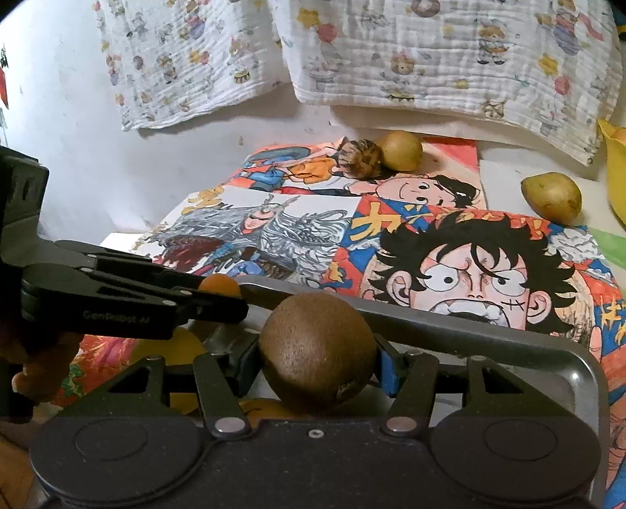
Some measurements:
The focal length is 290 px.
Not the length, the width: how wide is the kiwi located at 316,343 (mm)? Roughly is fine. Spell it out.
forty-eight millimetres
